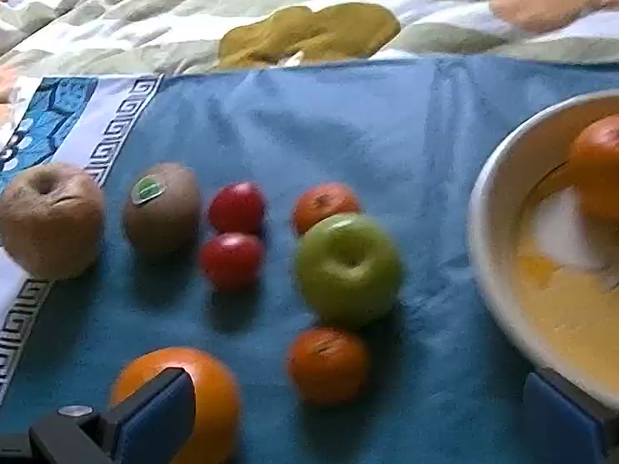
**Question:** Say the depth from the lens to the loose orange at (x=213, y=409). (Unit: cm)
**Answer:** 24.8 centimetres

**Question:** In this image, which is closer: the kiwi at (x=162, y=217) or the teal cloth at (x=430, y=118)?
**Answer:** the kiwi

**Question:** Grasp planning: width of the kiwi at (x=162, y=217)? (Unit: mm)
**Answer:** 46 millimetres

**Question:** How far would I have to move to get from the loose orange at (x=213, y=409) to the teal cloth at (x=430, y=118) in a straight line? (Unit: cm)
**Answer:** 23.0 centimetres

